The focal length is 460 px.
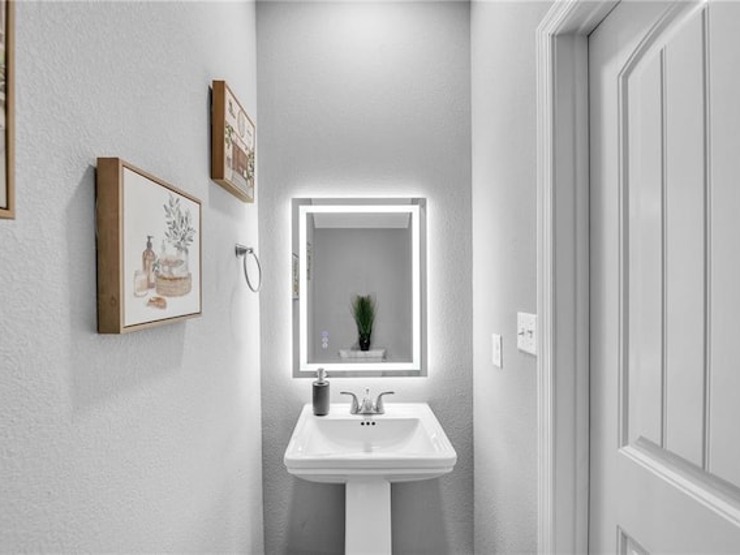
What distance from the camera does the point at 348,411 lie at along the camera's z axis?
1.93 metres

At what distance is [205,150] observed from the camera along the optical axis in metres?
1.31

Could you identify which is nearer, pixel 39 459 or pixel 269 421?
pixel 39 459

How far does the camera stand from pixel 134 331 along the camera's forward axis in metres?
0.85

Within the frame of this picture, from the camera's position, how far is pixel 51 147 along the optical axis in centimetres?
66

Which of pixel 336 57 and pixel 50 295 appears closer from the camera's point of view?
pixel 50 295

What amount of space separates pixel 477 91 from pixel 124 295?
63.1 inches

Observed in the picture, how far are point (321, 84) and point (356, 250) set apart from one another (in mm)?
736

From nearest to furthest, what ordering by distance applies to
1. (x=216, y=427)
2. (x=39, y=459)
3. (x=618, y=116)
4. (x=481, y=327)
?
(x=39, y=459) < (x=618, y=116) < (x=216, y=427) < (x=481, y=327)

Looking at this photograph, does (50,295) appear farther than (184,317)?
No

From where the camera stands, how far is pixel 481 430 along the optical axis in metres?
1.87

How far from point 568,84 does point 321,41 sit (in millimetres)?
1210

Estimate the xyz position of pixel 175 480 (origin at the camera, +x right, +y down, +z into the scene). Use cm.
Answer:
(-46, 48, 107)

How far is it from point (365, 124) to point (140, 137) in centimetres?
120

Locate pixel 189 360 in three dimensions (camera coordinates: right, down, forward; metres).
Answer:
(-0.47, 0.21, 1.17)

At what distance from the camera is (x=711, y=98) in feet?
2.51

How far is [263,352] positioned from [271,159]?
0.84 metres

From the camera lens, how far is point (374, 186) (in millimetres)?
1980

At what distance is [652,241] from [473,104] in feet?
4.03

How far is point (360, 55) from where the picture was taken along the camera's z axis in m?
1.98

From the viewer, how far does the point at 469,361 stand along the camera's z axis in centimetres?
198

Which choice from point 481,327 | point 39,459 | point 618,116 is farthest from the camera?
point 481,327

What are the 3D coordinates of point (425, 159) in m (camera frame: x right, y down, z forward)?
(0.24, -0.51, 1.98)
